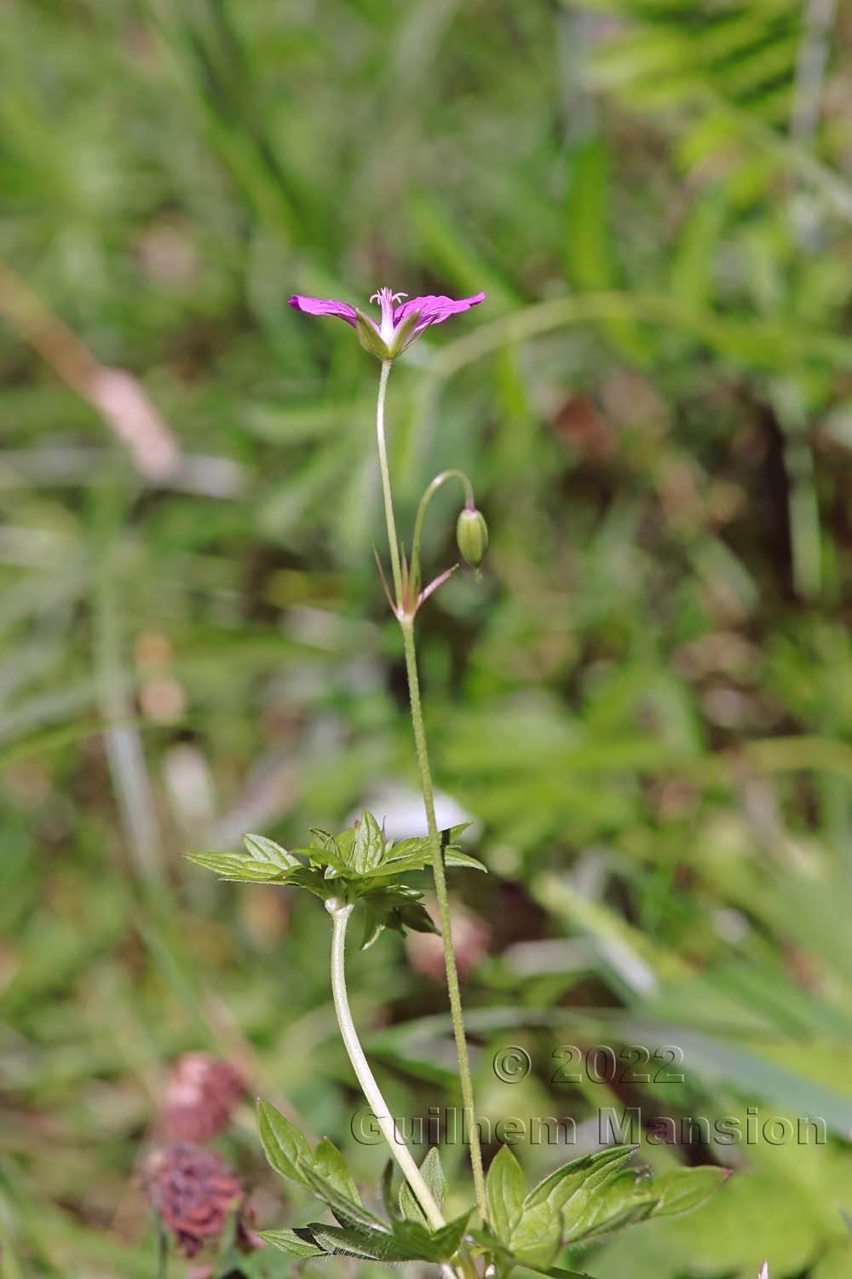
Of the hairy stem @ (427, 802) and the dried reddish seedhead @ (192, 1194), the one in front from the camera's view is the hairy stem.
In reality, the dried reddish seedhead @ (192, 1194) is 1.6 cm wide.
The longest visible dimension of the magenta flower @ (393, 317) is 3.0 cm.
